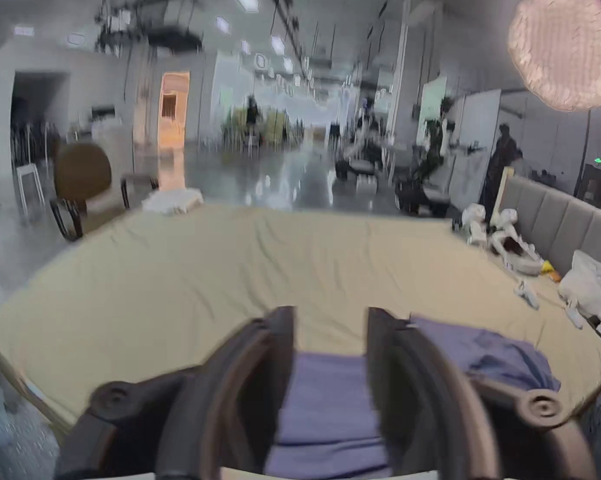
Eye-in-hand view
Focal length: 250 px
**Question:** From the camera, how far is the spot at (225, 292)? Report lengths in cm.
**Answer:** 60.1 centimeters

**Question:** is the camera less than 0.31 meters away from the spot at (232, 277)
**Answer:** no

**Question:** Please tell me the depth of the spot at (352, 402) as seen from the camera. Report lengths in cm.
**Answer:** 35.5 centimeters

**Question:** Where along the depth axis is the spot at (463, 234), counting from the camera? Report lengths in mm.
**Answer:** 1085 millimeters

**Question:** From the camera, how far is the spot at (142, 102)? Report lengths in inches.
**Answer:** 223.4 inches

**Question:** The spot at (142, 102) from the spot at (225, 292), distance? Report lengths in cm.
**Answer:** 804.9 centimeters

